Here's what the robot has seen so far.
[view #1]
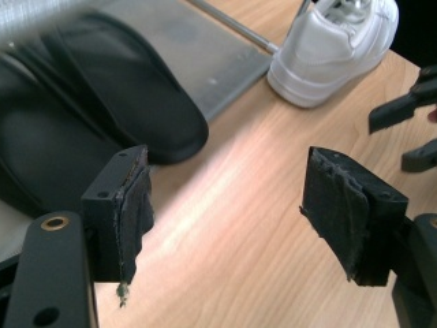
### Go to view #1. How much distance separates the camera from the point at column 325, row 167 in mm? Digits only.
96

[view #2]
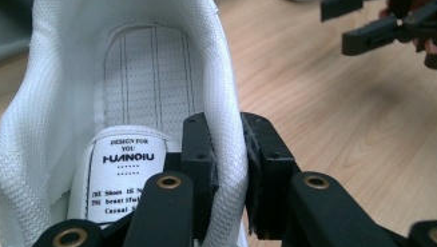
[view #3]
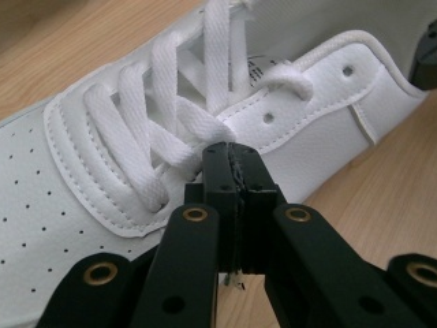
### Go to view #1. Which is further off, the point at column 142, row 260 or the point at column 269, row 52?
point at column 269, row 52

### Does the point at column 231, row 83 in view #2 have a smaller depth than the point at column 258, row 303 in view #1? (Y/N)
Y

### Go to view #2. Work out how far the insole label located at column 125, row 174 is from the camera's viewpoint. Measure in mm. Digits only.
94

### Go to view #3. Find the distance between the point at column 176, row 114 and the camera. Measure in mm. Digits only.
112

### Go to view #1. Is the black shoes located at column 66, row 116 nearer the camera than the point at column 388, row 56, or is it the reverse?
black shoes located at column 66, row 116

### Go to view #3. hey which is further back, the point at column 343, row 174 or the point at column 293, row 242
point at column 343, row 174

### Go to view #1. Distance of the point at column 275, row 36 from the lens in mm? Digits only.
452

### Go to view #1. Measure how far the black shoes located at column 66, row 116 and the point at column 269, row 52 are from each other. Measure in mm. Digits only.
290

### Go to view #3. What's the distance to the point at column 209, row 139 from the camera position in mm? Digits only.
110

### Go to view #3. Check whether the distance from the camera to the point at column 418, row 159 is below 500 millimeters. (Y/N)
Y

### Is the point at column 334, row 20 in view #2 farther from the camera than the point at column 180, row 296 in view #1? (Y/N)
Y

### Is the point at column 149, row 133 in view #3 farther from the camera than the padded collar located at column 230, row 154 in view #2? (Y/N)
Y

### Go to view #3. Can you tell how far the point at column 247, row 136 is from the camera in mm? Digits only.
118

